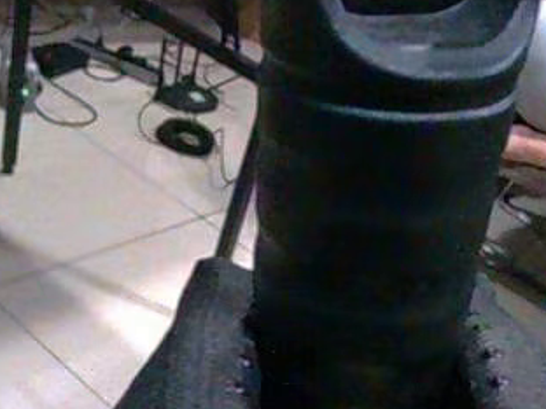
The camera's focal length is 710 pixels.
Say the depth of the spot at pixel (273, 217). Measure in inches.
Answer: Approximately 2.7 inches.
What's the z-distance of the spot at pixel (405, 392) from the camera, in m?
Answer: It's roughly 0.072 metres from the lens.
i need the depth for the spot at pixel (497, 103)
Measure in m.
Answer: Somewhere near 0.062 metres.
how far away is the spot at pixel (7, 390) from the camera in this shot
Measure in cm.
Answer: Around 96.1 centimetres.
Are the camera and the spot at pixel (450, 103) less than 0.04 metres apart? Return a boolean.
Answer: False
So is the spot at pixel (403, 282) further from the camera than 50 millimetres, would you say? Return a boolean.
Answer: True
